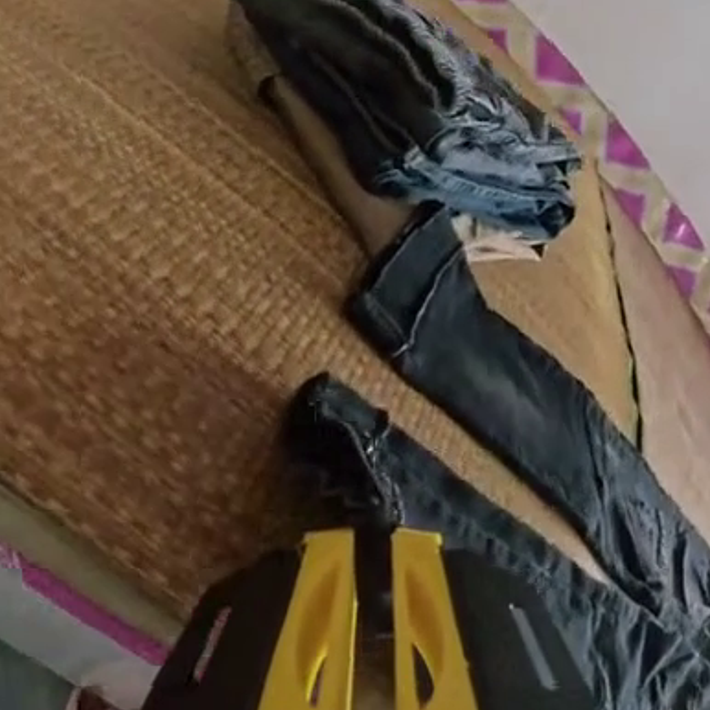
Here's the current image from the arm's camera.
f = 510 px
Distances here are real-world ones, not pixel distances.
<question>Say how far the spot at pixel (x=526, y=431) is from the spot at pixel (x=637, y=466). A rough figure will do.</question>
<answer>24 in</answer>
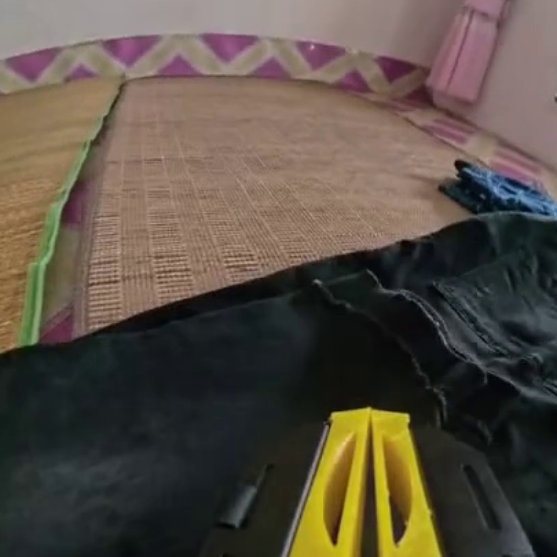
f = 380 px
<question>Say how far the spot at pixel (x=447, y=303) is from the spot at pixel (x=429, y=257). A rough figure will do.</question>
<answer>5 in</answer>
